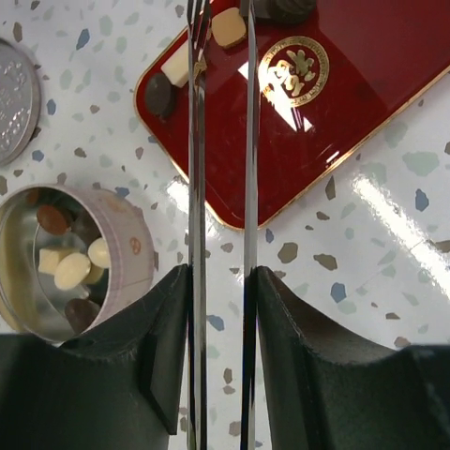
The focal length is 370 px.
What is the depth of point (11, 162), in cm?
38.9
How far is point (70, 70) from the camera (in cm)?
36.1
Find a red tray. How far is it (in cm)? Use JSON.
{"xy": [380, 52], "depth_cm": 27.2}
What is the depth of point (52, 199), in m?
0.337
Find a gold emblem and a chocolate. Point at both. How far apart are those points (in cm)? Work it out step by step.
Gold emblem: pixel (294, 66), depth ≈ 29.1 cm
Chocolate: pixel (160, 96), depth ≈ 30.8 cm
Gap in the image plane ≈ 11.1 cm
Depth gap = 30.8 - 29.1 = 1.7 cm
Distance = √(gap in the image plane² + depth gap²) = √(11.1² + 1.7²) = 11.2 cm
